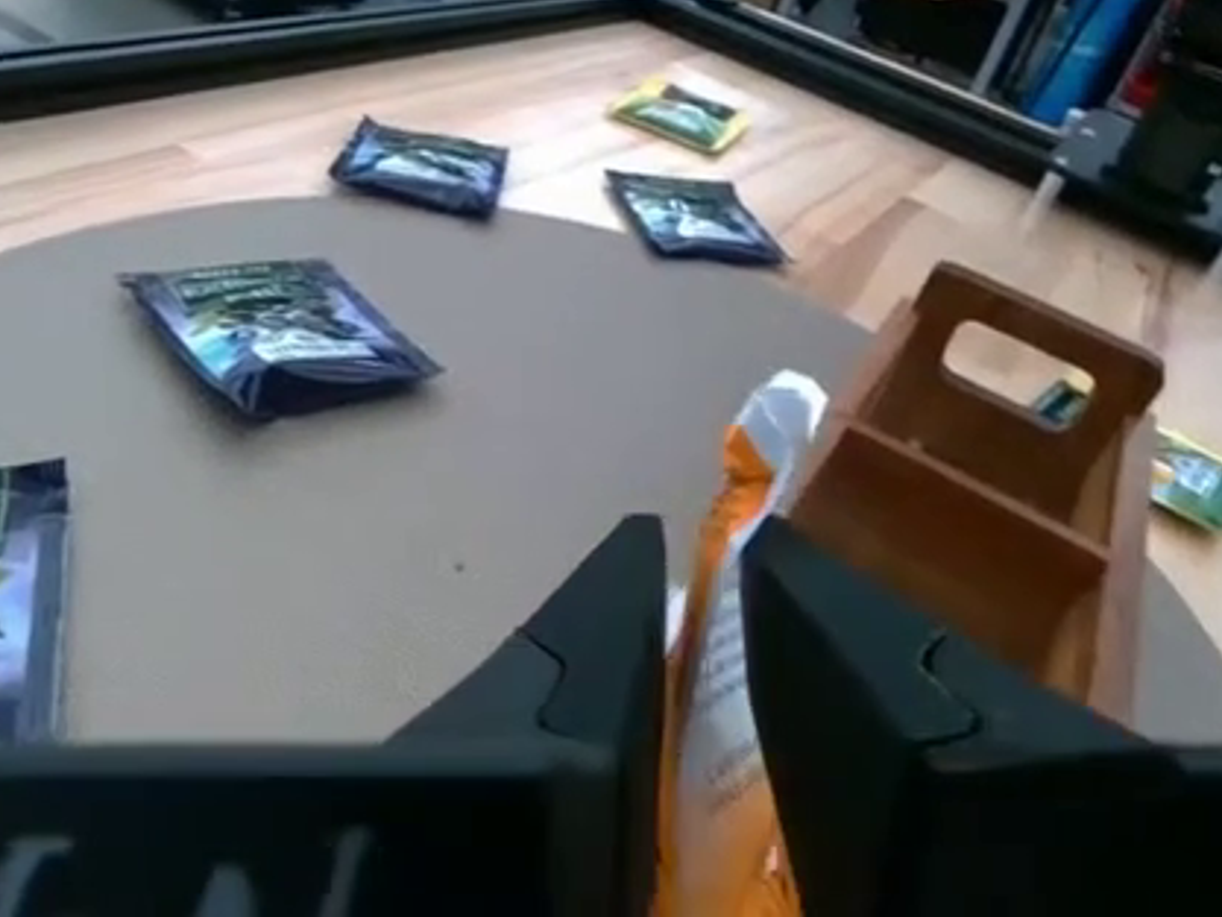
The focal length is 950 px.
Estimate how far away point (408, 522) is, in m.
0.229
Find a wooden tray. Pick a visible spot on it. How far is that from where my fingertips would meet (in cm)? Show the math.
Where the fingertips would meet: pixel (708, 564), depth ≈ 11.0 cm
Wooden tray: pixel (980, 502), depth ≈ 21.4 cm
Ahead = object depth - fingertip depth = 21.4 - 11.0 = 10.4 cm
Right of the fingertips ≈ 7.1 cm
Down from the fingertips ≈ 0.4 cm
Total distance = √(ahead² + right² + down²) = √(10.4² + 7.1² + 0.4²) = 12.6 cm
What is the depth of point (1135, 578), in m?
0.202
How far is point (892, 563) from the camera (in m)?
0.230
